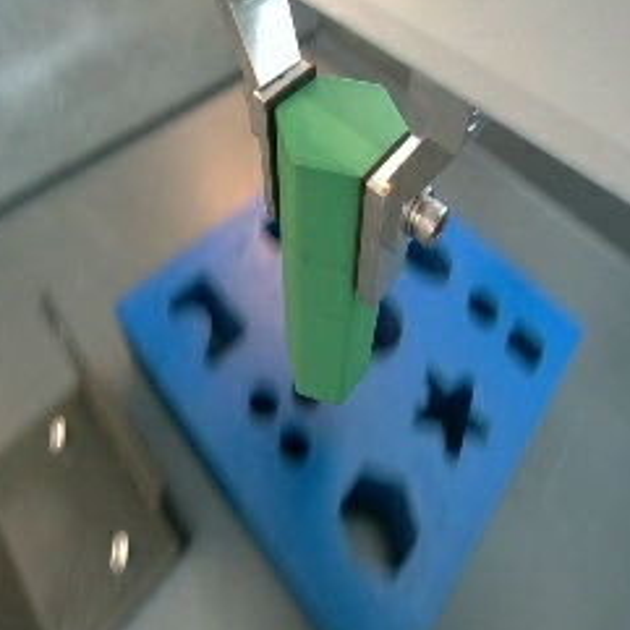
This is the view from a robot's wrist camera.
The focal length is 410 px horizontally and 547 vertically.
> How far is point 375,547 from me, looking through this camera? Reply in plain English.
The z-distance from the camera to point 375,547 is 25.4cm.
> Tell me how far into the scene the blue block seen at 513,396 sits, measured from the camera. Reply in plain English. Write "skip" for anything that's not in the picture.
The blue block seen at 513,396 is at a depth of 25.8cm.
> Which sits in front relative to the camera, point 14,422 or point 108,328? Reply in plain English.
Between point 108,328 and point 14,422, the nearer to the camera turns out to be point 14,422.
